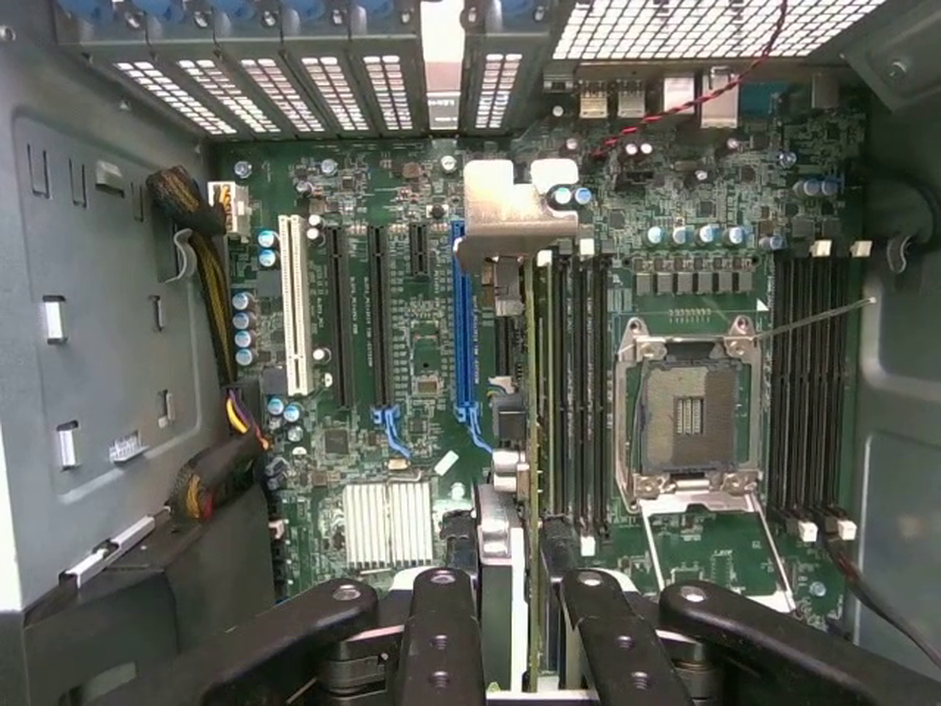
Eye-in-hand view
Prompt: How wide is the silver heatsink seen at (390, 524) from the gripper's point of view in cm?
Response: Around 4.3 centimetres across.

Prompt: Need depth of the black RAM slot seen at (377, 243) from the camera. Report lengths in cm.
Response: I'd say 28.3 centimetres.

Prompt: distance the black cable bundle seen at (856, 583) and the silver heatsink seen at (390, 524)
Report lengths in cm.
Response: Around 23.1 centimetres.

